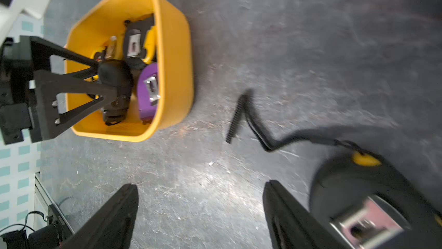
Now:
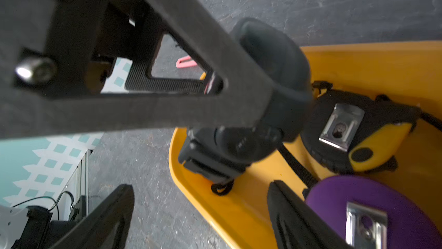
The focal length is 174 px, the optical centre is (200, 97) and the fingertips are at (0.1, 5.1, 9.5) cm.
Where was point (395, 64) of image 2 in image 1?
out of view
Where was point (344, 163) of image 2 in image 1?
[141, 63]
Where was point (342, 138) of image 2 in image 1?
[136, 51]
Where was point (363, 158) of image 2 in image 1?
[146, 55]
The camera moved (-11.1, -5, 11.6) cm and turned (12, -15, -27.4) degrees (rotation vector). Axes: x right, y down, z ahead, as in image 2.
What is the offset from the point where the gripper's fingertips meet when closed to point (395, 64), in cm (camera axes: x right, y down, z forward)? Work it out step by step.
Match in image 1: out of view, so can't triangulate
Depth by eye ≈ 12.9 cm
Right of the camera ≈ 14.5 cm
Down from the camera ≈ -2.3 cm
Offset = (right, down, depth) - fingertips = (14.5, -2.3, 12.9) - (0.1, 5.1, 9.5) = (14.4, -7.4, 3.4) cm
Between the fingers? no
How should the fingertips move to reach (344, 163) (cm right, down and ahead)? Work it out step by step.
Match in image 1: (141, 63)
Lens distortion: small
Corrected for the turn = (141, 63) rotated by (-12, 15, 27.4) degrees = (200, 88)
Disparity in x = 200 - 344 = -144 px
Pixels from centre = 200 - 200 = 0 px
Depth = (focal length · move right - pixels from centre · move ahead) / disparity = (174 · (-11.1) - 0 · 11.6) / (-144) = (-1931.4 - 0) / (-144) = -1931.4 / (-144) = 13.4 cm
Right of the camera ≈ 11.1 cm
Down from the camera ≈ 4.7 cm
Offset = (right, down, depth) - fingertips = (11.1, 4.7, 13.4) - (0.1, 5.1, 9.5) = (11.0, -0.4, 3.9) cm
Between the fingers? no
